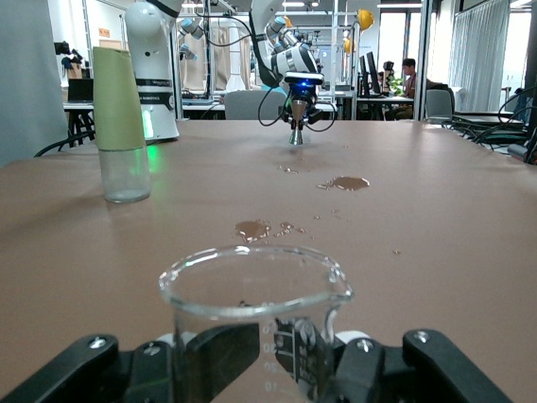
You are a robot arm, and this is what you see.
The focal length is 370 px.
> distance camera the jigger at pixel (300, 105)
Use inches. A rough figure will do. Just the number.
40
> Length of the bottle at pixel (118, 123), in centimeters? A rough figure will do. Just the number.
23
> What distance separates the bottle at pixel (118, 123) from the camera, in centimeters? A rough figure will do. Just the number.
54
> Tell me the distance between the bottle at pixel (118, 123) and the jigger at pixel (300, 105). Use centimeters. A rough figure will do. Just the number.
57
